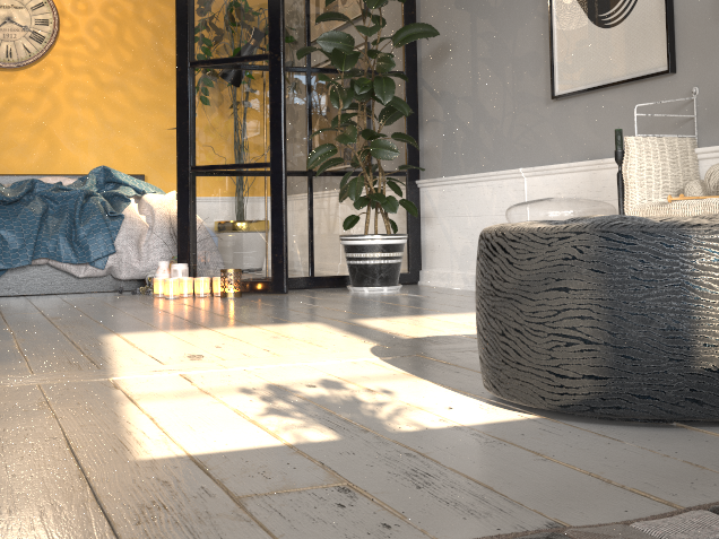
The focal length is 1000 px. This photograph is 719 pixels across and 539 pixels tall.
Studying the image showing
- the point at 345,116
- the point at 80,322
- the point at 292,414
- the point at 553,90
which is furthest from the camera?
the point at 345,116

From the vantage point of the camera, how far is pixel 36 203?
5568 mm

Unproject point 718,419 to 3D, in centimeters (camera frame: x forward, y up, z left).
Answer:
(163, -24, -58)

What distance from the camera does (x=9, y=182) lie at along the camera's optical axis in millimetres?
7374

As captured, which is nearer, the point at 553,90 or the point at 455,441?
the point at 455,441

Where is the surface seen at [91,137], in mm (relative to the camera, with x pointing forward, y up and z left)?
(7662, 1017, 2064)

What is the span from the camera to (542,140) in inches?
178

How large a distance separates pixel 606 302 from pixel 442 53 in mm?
3962

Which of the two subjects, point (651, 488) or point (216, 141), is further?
point (216, 141)

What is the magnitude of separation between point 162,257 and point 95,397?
11.5 ft

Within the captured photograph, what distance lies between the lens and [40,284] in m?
5.51

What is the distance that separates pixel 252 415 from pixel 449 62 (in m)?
3.81

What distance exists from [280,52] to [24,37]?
329 centimetres

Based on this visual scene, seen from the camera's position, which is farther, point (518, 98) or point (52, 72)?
point (52, 72)

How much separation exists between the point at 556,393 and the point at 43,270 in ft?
14.1

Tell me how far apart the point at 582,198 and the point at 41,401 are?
275cm

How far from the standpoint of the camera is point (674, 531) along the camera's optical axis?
1.07m

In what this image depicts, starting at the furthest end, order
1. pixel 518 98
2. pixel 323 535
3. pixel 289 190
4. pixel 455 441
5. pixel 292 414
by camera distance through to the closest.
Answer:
pixel 289 190 > pixel 518 98 > pixel 292 414 > pixel 455 441 > pixel 323 535

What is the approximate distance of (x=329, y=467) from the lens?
4.83 ft

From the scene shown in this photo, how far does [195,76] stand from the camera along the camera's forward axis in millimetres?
5214

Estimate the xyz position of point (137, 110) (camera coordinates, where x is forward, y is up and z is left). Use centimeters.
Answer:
(778, 125, 174)

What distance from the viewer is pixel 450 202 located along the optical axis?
5.41m

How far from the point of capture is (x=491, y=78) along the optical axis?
16.2ft
